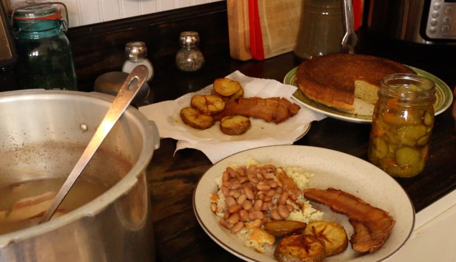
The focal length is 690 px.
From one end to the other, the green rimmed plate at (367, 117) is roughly 0.24 m.
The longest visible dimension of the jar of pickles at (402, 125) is 0.14 m.
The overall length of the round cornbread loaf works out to 0.19 m.
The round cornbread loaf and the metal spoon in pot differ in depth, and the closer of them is the metal spoon in pot.
